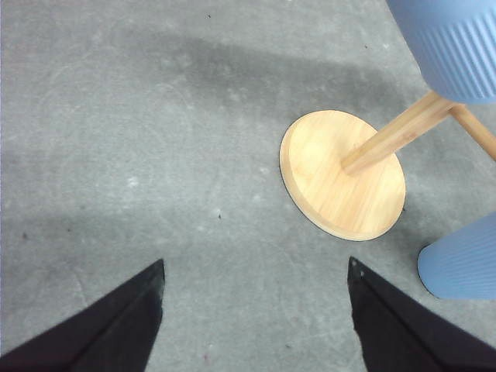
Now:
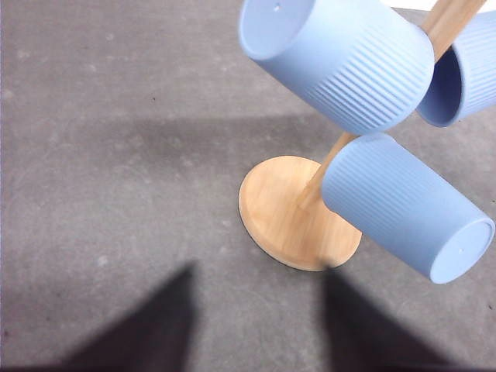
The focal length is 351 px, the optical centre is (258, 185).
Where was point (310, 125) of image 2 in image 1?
[369, 84]
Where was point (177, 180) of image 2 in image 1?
[221, 114]
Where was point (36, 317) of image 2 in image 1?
[57, 225]
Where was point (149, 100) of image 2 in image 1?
[204, 17]
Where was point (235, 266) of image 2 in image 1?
[266, 217]
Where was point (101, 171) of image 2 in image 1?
[142, 85]
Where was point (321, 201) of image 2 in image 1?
[368, 168]
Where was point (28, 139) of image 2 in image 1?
[70, 32]
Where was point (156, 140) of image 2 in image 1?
[204, 64]
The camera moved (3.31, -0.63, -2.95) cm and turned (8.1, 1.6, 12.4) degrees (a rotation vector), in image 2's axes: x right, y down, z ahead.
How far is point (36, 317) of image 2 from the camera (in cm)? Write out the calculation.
Match in image 1: (57, 225)
Lens distortion: small
Corrected for the turn = (57, 225) rotated by (-8.1, -1.6, -12.4) degrees = (56, 323)
Shift in x = 56 - 36 = 20 px
Pixels from centre = 56 - 258 = -202 px
Depth = (focal length · move right - pixels from centre · move ahead) / shift = (351 · 3.31 - (-202) · (-2.95)) / 20 = (1161.81 - 595.9) / 20 = 565.91 / 20 = 28.3 cm
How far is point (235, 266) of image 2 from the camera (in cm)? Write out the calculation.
Match in image 1: (266, 217)
Lens distortion: small
Corrected for the turn = (266, 217) rotated by (-8.1, -1.6, -12.4) degrees = (269, 266)
Shift in x = 269 - 235 = 34 px
Pixels from centre = 269 - 258 = 11 px
Depth = (focal length · move right - pixels from centre · move ahead) / shift = (351 · 3.31 - 11 · (-2.95)) / 34 = (1161.81 - (-32.45)) / 34 = 1194.26 / 34 = 35.1 cm
